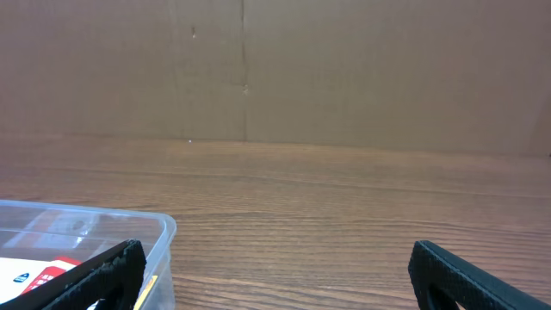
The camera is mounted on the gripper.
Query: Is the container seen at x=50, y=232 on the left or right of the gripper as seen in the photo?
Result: Left, as far as I can tell.
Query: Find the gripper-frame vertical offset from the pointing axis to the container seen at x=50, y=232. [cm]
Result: Shift 11.1 centimeters down.
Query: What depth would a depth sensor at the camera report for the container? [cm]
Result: Maybe 27.1 centimeters.
